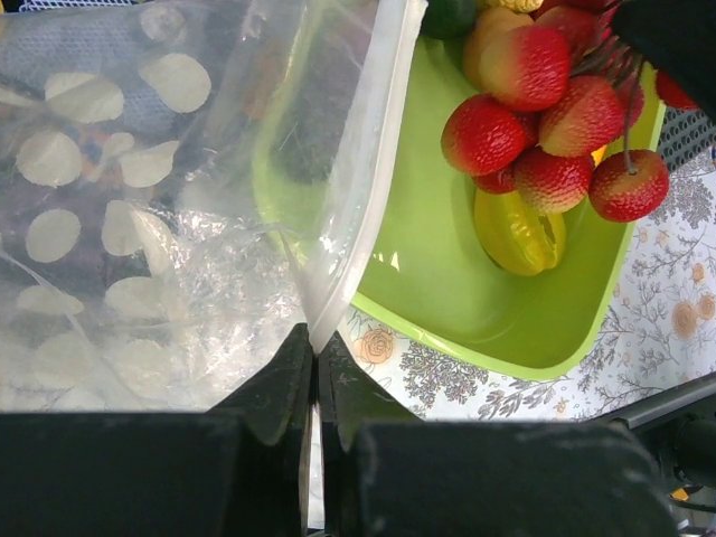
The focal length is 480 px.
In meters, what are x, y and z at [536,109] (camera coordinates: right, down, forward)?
(0.083, -0.075, 0.233)

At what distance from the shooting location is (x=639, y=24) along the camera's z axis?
212 mm

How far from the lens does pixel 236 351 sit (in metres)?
0.311

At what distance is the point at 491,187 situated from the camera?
0.957 feet

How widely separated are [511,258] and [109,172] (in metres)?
0.301

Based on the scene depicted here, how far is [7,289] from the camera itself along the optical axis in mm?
263

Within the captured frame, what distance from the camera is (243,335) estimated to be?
1.019ft

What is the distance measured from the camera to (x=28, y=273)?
10.44 inches

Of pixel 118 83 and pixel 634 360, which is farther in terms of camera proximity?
pixel 634 360

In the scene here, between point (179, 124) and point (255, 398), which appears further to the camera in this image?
point (179, 124)

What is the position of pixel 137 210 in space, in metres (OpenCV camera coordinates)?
(-0.136, -0.035, 0.286)

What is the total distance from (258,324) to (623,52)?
245mm

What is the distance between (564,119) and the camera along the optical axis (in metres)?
0.231

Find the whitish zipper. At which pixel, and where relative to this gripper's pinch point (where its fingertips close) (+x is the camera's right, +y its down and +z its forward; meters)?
(386, 168), offset (0.021, -0.047, -0.020)

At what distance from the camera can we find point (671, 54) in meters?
0.209

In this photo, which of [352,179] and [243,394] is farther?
[352,179]

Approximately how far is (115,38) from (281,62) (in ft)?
0.325

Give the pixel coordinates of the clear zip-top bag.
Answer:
(69, 224)

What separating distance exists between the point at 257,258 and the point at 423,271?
0.138m
